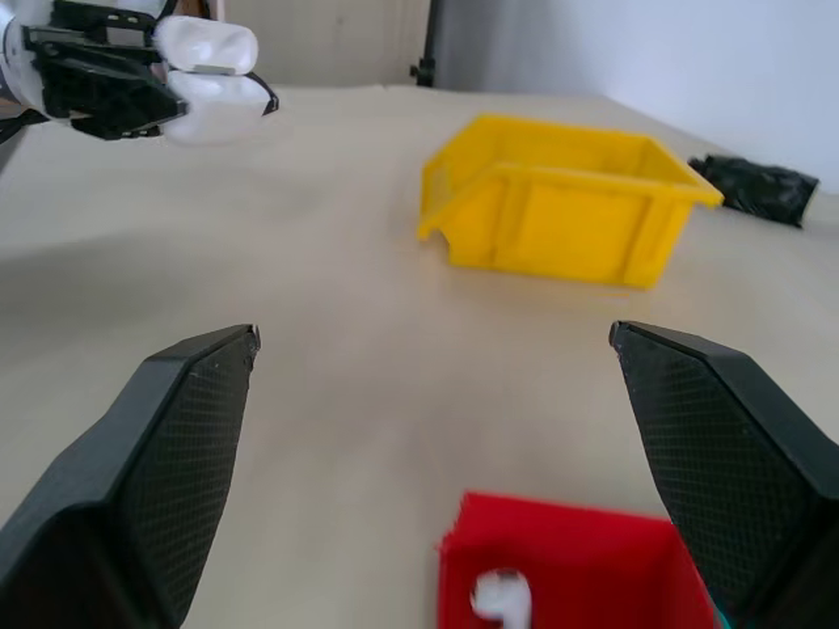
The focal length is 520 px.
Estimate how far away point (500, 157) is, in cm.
41.5
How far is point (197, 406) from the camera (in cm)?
7.3
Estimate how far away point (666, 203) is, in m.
0.321
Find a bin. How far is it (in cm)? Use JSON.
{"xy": [566, 218], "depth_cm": 32.8}
